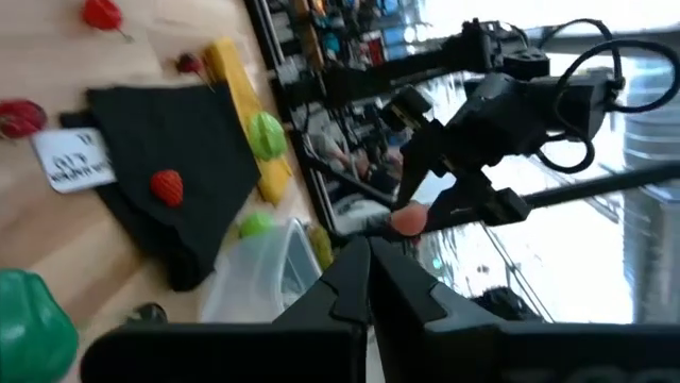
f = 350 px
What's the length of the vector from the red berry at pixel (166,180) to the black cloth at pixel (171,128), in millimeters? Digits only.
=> 68
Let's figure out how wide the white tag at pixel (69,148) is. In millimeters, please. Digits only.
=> 41
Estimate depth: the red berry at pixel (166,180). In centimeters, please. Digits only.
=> 27.1
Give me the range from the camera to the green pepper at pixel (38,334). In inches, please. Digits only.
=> 5.4
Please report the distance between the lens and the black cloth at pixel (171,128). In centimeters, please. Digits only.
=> 31.4
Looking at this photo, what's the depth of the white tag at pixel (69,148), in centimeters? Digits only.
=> 21.0
